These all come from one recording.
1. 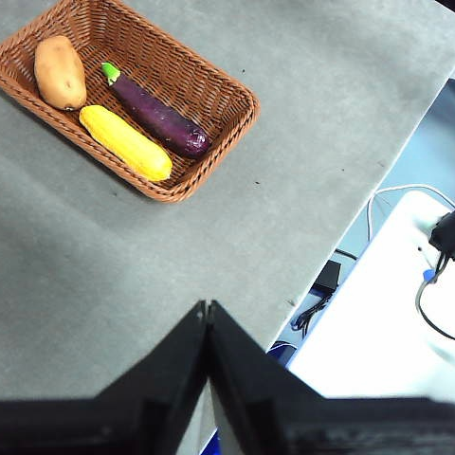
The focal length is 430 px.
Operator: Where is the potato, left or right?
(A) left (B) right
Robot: A
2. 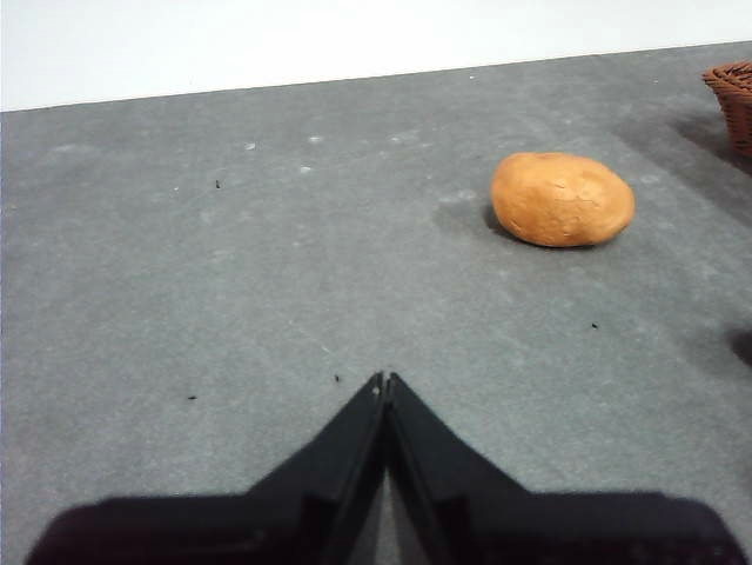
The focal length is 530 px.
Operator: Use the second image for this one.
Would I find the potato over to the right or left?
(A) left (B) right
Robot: B
